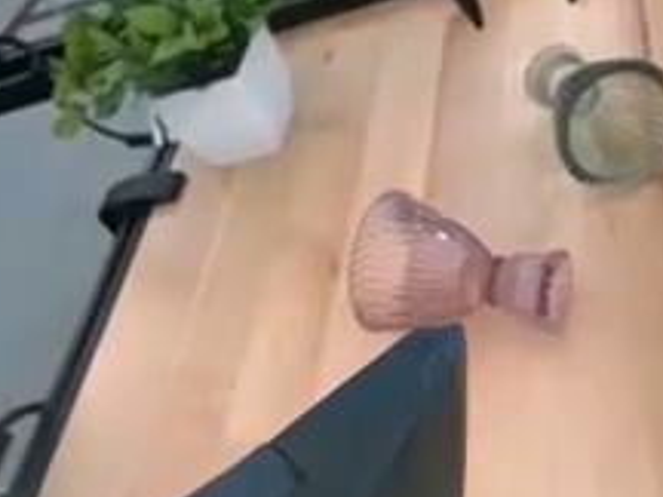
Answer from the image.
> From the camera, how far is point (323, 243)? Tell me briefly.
The distance from the camera to point (323, 243) is 58.3 centimetres.
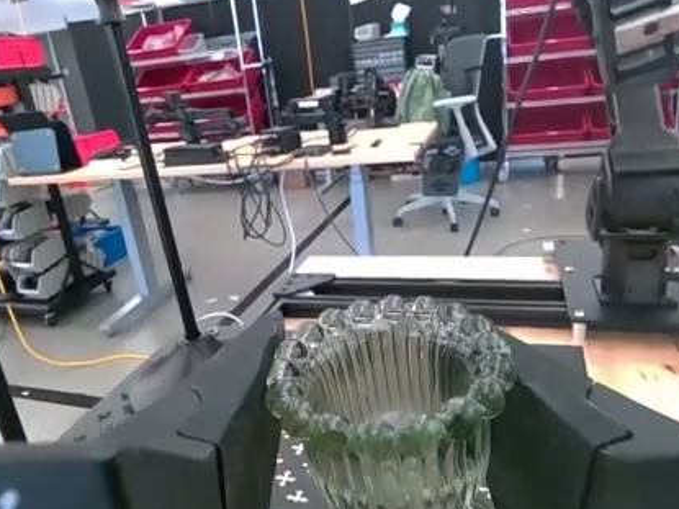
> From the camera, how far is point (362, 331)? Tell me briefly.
The distance from the camera to point (362, 331) is 9.6 centimetres.
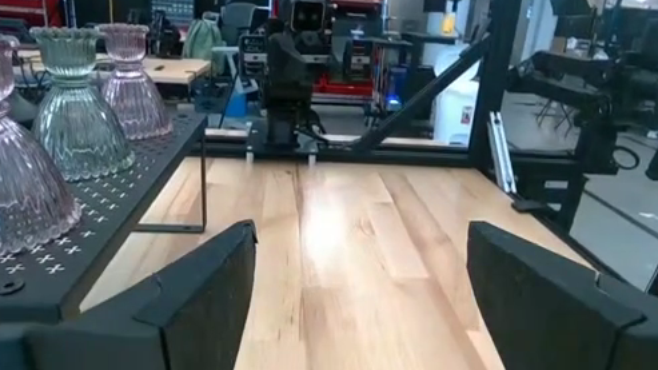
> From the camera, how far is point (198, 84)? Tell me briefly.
The distance from the camera to point (198, 84) is 218.4 centimetres.
